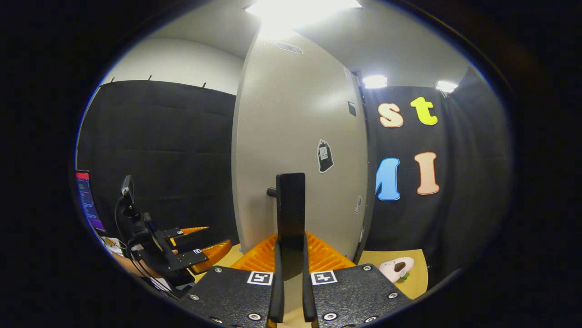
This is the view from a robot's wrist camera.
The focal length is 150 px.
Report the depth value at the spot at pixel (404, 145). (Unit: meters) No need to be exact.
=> Around 0.73 m.
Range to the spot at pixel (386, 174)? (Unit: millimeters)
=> Estimated at 766 mm.
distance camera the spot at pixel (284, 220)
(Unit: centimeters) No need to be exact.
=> It's about 13 cm away.
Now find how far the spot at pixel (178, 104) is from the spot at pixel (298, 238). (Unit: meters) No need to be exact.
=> My estimate is 1.19 m.
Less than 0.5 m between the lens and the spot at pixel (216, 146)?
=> no
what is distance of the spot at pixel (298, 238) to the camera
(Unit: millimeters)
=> Around 133 mm.
